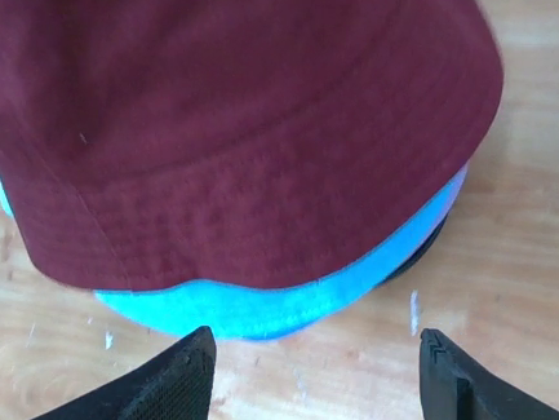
From the wrist camera, does the dark red hat show up left or right of the gripper? The answer is left.
Along the line the hand is pointing, how far ahead of the fingertips does the dark red hat lie? The dark red hat is 56 mm ahead.
